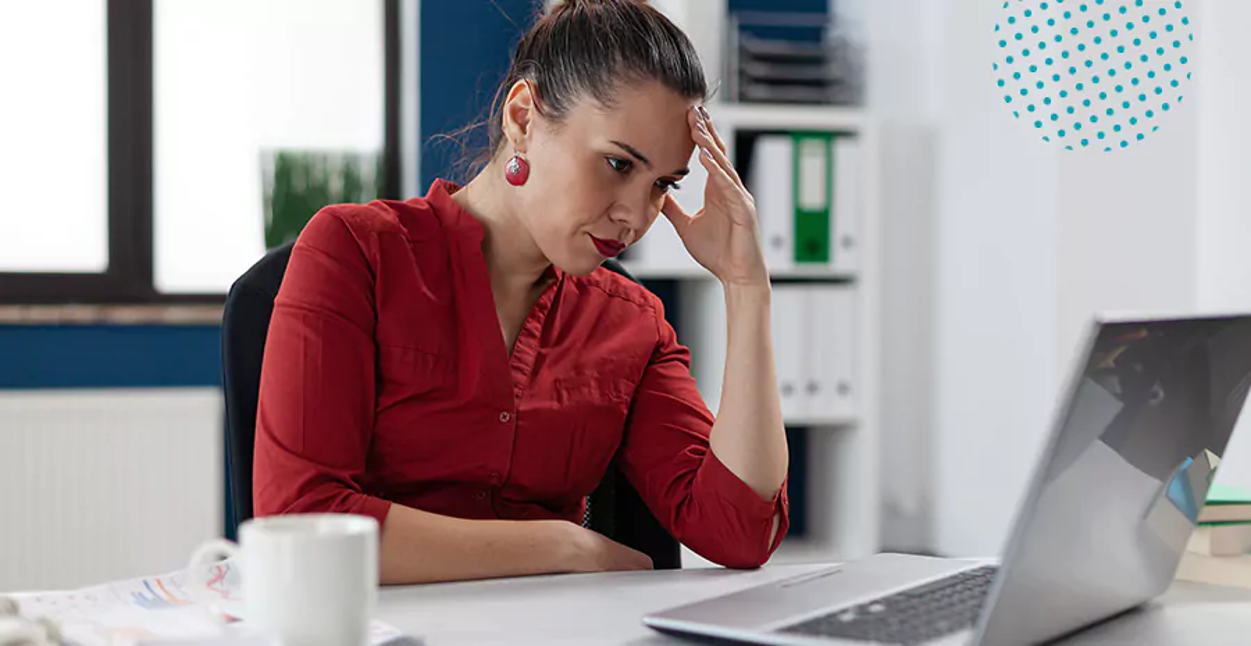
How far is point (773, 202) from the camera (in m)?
2.822
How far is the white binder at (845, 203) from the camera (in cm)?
286.7
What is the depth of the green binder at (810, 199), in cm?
284.8
